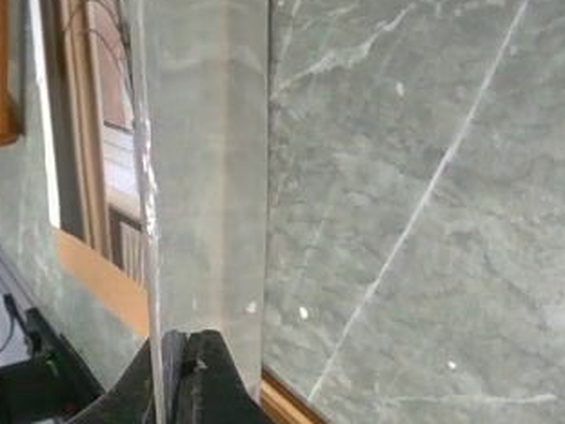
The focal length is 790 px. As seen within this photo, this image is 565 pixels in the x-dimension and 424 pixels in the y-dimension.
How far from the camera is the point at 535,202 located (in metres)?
0.266

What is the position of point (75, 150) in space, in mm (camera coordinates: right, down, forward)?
(-161, -47, 600)

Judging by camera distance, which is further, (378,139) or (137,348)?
(137,348)

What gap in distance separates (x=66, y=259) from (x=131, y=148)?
21.6 centimetres

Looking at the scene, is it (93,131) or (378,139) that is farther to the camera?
(93,131)

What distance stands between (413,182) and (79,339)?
19.07 inches

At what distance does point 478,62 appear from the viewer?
27.6 cm

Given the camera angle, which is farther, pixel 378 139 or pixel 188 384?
pixel 378 139

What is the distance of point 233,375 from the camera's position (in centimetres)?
11.4

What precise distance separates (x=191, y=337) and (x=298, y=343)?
274mm

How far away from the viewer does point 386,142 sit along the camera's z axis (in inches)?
12.65

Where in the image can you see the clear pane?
(206, 86)

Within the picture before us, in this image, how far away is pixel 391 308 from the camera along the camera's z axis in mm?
336

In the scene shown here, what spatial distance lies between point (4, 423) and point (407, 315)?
496mm

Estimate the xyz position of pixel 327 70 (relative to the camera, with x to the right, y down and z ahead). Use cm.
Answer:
(1.8, -6.0, 34.3)

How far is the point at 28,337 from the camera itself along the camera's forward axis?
0.797m

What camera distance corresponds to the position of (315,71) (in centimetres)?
35.1

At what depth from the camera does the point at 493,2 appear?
0.873ft
